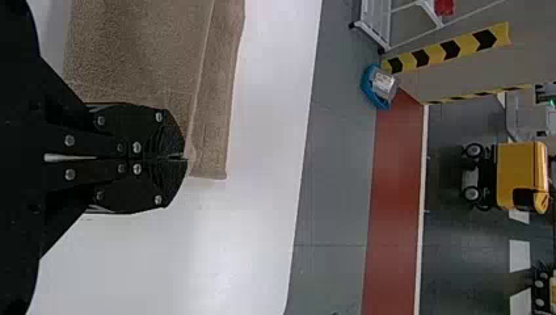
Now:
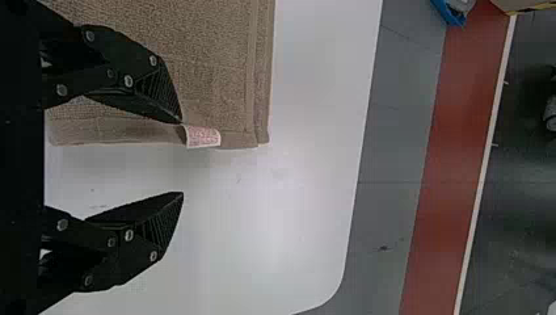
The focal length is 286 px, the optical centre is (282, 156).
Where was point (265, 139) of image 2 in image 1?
[223, 176]
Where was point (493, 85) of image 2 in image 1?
[419, 161]
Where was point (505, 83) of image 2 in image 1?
[428, 158]
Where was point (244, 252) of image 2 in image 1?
[201, 273]
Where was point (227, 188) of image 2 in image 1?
[191, 215]
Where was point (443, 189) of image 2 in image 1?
[387, 253]
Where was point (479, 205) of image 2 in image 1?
[420, 269]
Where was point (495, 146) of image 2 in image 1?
[426, 212]
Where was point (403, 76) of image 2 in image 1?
[343, 149]
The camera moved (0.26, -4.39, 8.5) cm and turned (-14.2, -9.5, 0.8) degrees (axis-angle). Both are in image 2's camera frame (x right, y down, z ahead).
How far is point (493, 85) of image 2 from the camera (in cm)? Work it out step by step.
Same point in image 1: (419, 161)
Lens distortion: small
Without the rotation = (419, 161) rotated by (14.2, 9.5, -0.8) degrees = (488, 83)
Shift in x = 488 - 493 = -5 px, too small to triangulate
Depth: about 222.6 cm
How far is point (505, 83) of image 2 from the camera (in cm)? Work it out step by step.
Same point in image 1: (428, 158)
Lens distortion: small
Without the rotation = (428, 158) rotated by (14.2, 9.5, -0.8) degrees = (500, 79)
Shift in x = 500 - 505 = -5 px, too small to triangulate
Depth: about 233.9 cm
